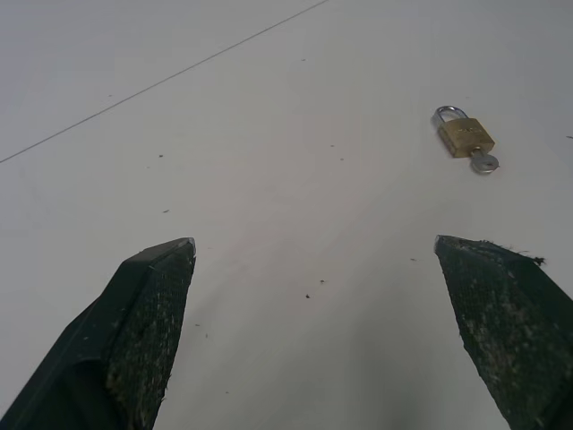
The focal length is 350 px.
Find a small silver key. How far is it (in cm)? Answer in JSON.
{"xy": [485, 161], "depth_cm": 19.2}
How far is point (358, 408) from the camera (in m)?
0.117
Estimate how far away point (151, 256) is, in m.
0.079
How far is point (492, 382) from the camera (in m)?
0.075
